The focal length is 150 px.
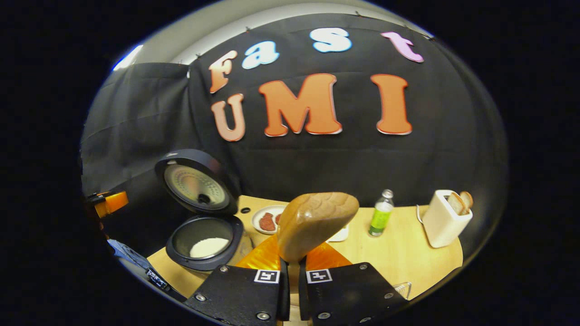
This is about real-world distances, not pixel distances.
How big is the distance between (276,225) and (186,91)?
4.504 ft

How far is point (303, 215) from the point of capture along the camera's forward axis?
0.224ft

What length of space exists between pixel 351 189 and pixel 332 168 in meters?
0.15

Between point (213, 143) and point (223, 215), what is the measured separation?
2.634 ft

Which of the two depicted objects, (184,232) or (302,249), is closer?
(302,249)

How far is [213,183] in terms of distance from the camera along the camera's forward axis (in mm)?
306

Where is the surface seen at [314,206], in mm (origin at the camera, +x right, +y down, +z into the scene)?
(12, 24, 72)

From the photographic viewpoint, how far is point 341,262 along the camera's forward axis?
0.08 meters

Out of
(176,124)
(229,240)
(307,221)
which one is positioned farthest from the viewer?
(176,124)

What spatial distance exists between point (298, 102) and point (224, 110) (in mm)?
511

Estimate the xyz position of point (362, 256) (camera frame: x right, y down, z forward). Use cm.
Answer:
(22.1, 32.1, 32.2)

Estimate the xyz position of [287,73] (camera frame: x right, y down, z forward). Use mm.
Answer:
(-15, -508, 557)

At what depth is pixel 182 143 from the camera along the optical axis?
849 millimetres

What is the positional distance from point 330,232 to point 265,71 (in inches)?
32.22

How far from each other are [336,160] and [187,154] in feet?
1.86

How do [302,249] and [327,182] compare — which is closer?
[302,249]

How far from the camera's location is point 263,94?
25.52 inches

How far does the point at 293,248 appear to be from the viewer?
0.250 ft

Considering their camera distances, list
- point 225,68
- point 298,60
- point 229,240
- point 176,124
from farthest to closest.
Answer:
point 176,124 > point 225,68 > point 298,60 > point 229,240

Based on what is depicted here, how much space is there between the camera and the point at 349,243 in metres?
0.40

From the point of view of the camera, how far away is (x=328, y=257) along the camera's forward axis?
8.7 centimetres

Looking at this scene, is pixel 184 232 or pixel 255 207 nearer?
pixel 184 232

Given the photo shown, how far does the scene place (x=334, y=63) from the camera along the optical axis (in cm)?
46.4
